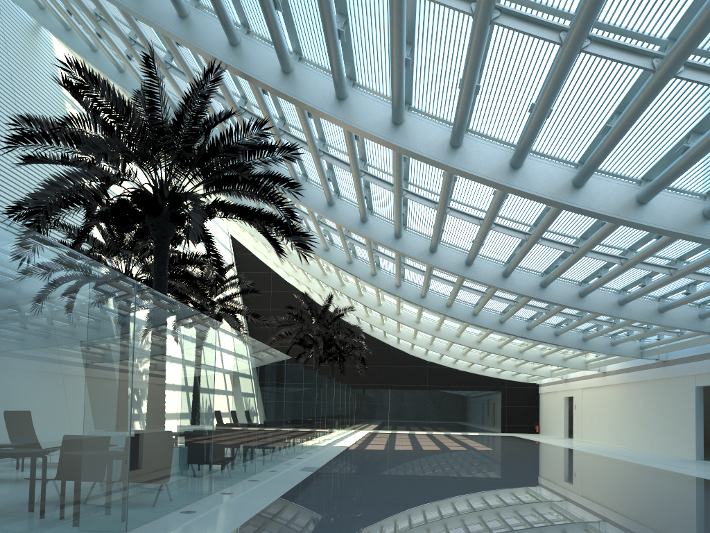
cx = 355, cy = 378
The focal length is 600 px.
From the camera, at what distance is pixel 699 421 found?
727 inches

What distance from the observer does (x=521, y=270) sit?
1509cm

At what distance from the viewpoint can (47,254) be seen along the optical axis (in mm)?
4807

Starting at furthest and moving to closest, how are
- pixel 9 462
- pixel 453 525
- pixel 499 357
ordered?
pixel 499 357 → pixel 453 525 → pixel 9 462

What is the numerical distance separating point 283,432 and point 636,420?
49.6 feet

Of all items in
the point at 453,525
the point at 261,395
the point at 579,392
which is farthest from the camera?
the point at 579,392

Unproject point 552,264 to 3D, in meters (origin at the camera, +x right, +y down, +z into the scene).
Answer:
(4.66, -2.69, 14.22)

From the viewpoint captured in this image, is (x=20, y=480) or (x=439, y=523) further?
(x=439, y=523)

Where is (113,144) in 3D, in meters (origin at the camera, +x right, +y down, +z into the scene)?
(-3.35, -3.24, 8.37)

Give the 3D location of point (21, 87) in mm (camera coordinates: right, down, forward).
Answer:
(-9694, -8469, 17590)

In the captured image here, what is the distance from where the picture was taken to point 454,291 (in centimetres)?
1855

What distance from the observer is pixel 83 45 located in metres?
16.1

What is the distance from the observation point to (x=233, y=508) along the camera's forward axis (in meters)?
8.11

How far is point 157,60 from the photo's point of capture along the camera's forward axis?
41.0 ft

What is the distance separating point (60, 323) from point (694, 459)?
1886 centimetres

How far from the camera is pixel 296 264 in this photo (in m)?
27.8

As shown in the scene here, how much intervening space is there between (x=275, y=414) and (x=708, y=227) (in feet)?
29.8

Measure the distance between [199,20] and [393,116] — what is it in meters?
3.52

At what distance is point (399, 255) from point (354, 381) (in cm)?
2349

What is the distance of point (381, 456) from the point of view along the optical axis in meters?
18.0

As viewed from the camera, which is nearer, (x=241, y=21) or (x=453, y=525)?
(x=453, y=525)

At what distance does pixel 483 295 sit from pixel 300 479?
9243 mm

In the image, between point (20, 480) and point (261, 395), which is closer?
point (20, 480)
